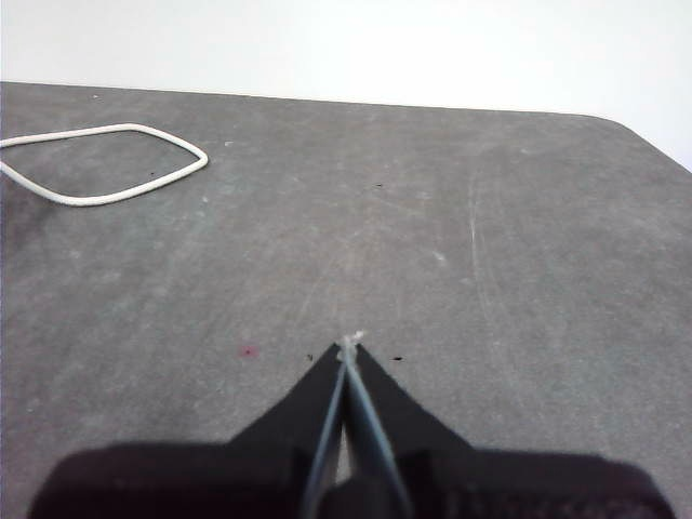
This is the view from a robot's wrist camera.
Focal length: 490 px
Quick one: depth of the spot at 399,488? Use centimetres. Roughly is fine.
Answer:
7 cm
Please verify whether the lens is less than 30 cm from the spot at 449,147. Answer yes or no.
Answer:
no
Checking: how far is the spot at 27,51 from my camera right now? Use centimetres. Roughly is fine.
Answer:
68 cm
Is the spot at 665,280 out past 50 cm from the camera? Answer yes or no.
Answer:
no
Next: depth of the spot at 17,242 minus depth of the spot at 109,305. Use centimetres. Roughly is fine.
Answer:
5 cm
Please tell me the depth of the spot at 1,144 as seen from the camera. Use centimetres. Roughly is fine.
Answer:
50 cm
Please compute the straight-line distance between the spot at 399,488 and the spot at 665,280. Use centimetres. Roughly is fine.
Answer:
39 cm
